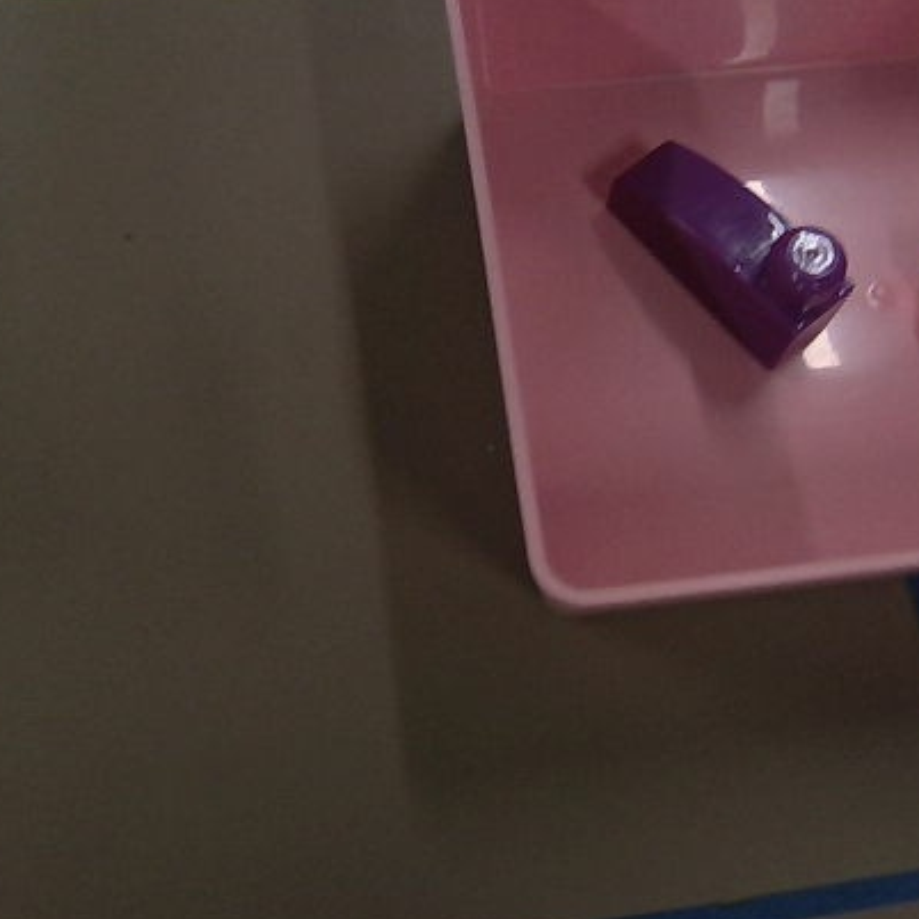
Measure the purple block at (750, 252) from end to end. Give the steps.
Real size ≈ 9.5 cm
Opposite edges: (651, 153), (824, 326)
Size in the image = sqrt((824 - 651)^2 + (326 - 153)^2) = 245 px
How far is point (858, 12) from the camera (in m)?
0.424
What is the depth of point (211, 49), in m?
0.443
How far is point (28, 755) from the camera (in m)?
0.364
